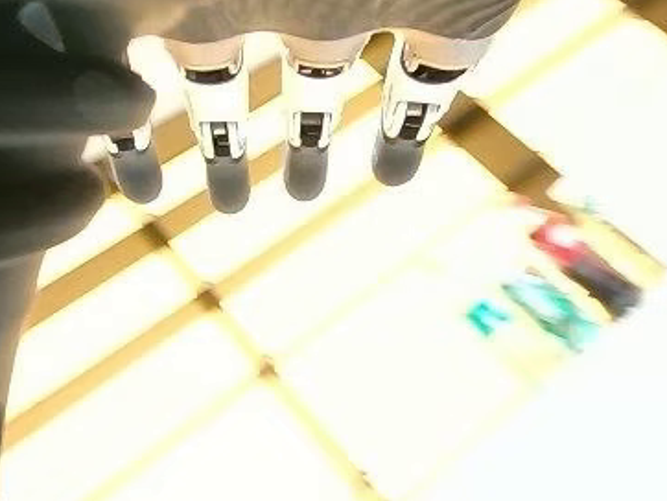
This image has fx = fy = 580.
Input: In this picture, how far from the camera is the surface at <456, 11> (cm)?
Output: The camera is 9.5 cm from the surface at <456, 11>.
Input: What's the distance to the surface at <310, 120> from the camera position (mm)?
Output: Close to 180 mm.
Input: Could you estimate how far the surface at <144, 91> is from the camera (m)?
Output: Somewhere near 0.067 m.
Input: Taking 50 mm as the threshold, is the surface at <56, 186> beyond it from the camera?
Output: Yes
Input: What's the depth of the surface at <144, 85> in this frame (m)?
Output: 0.068 m, roughly.
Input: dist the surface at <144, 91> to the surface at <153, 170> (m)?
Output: That's roughly 0.112 m.
